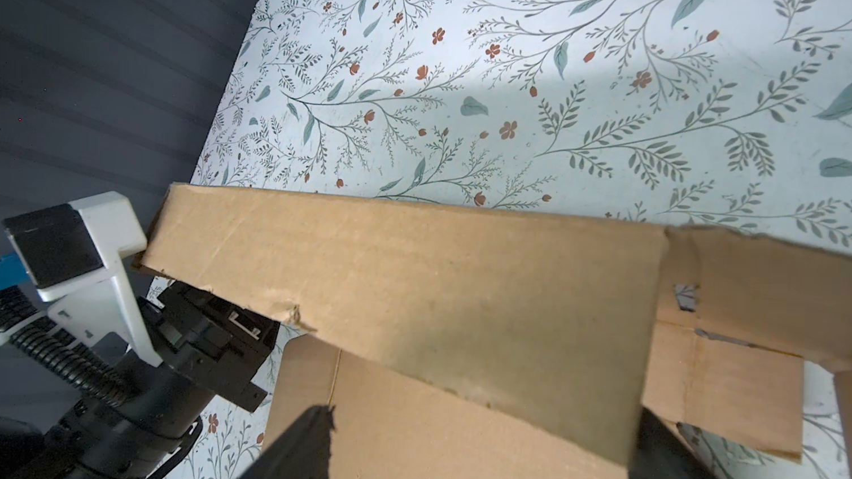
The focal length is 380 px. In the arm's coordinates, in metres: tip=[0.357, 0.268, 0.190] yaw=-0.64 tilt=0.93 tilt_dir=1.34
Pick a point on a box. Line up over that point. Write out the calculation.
Box: pixel (514, 309)
Spot straight below the gripper: (603, 385)
Gap right in the image: about 0.014 m (as if seen from straight overhead; perspective puts the point's pixel left of the landing spot)
Gap up in the image: about 0.025 m
Image right, in the arm's axes = (cos(yaw), sin(yaw)) = (cos(-0.64), sin(-0.64)) = (0.802, -0.597)
Image up, in the arm's axes = (-sin(yaw), cos(yaw)) = (0.597, 0.802)
Move = gap right * image right + gap up * image up = 0.014 * (0.802, -0.597) + 0.025 * (0.597, 0.802) = (0.026, 0.012) m
Target = tip + move = (0.357, 0.268) + (0.026, 0.012) = (0.383, 0.280) m
Length of the move = sqrt(0.026^2 + 0.012^2) = 0.029 m
Lined up before the move (within 0.02 m)? 0.029 >= 0.02, so no
